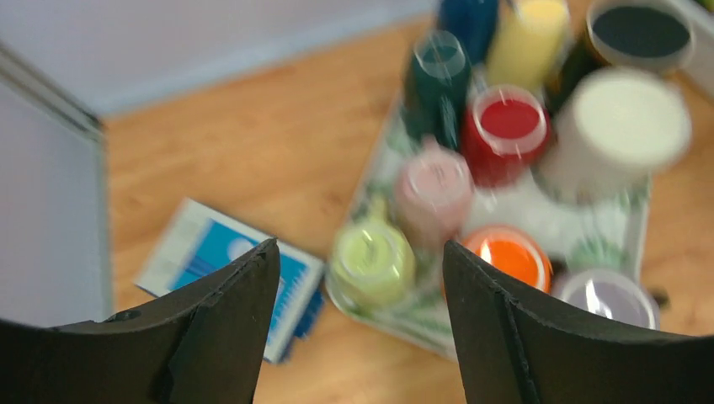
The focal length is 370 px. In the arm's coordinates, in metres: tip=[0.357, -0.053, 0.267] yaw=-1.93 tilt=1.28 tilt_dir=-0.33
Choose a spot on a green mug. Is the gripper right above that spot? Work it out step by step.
Green mug: at (437, 76)
Where the gripper would land: (384, 303)
Offset right in the image ~ 0.058 m
Offset up in the image ~ 0.214 m
Image right, in the arm's axes = (cos(yaw), sin(yaw)) = (cos(-1.93), sin(-1.93)) = (-0.352, -0.936)
Image up, in the arm's axes = (-sin(yaw), cos(yaw)) = (0.936, -0.352)
Move = offset right * image right + offset up * image up = 0.058 * (-0.352, -0.936) + 0.214 * (0.936, -0.352) = (0.180, -0.130) m
Goal = tip + move = (0.357, -0.053) + (0.180, -0.130) = (0.537, -0.183) m
Length of the move = sqrt(0.180**2 + (-0.130)**2) = 0.222 m
Lined up (within 0.02 m)? 0.222 >= 0.02, so no
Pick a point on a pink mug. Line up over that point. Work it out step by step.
Pink mug: at (434, 184)
Where the gripper would land: (384, 303)
Offset right in the image ~ 0.047 m
Offset up in the image ~ 0.097 m
Image right, in the arm's axes = (cos(yaw), sin(yaw)) = (cos(-1.93), sin(-1.93)) = (-0.352, -0.936)
Image up, in the arm's axes = (-sin(yaw), cos(yaw)) = (0.936, -0.352)
Move = offset right * image right + offset up * image up = 0.047 * (-0.352, -0.936) + 0.097 * (0.936, -0.352) = (0.074, -0.078) m
Goal = tip + move = (0.357, -0.053) + (0.074, -0.078) = (0.431, -0.131) m
Length of the move = sqrt(0.074**2 + (-0.078)**2) = 0.108 m
Lined up to begin with (within 0.02 m)? 0.108 >= 0.02, so no
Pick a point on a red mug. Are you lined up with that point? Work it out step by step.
Red mug: at (507, 125)
Where the gripper would land: (384, 303)
Offset right in the image ~ 0.126 m
Offset up in the image ~ 0.169 m
Image right, in the arm's axes = (cos(yaw), sin(yaw)) = (cos(-1.93), sin(-1.93)) = (-0.352, -0.936)
Image up, in the arm's axes = (-sin(yaw), cos(yaw)) = (0.936, -0.352)
Move = offset right * image right + offset up * image up = 0.126 * (-0.352, -0.936) + 0.169 * (0.936, -0.352) = (0.114, -0.177) m
Goal = tip + move = (0.357, -0.053) + (0.114, -0.177) = (0.471, -0.230) m
Length of the move = sqrt(0.114**2 + (-0.177)**2) = 0.211 m
Lined up (within 0.02 m)? 0.211 >= 0.02, so no
